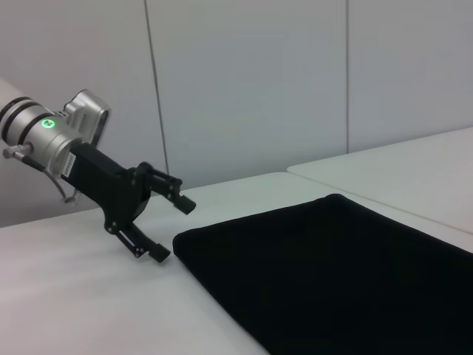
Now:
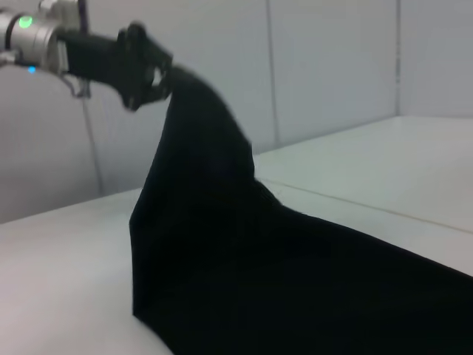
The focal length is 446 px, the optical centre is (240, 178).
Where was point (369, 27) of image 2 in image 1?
[457, 29]
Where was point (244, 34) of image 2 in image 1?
[321, 33]
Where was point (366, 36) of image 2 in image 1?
[453, 39]
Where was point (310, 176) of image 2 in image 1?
[384, 187]
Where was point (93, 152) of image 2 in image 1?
[164, 147]
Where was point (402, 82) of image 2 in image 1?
out of view
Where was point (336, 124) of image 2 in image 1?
[413, 131]
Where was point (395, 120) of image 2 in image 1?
out of view
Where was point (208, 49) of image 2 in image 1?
[284, 48]
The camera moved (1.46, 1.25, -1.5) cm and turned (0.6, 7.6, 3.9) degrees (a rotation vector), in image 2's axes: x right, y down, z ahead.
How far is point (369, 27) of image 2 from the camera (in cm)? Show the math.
Same point in image 1: (457, 29)
Lens distortion: small
With the camera's turn undone = (457, 29) rotated by (-0.6, -7.6, -3.9) degrees = (378, 30)
Shift in x = 378 − 369 = 9 px, too small to triangulate
Depth ≈ 110.7 cm
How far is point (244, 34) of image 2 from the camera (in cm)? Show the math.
Same point in image 1: (321, 33)
Lens distortion: small
With the camera's turn undone = (321, 33) rotated by (-0.6, -7.6, -3.9) degrees = (251, 37)
Shift in x = 251 − 244 = 7 px, too small to triangulate
Depth ≈ 93.9 cm
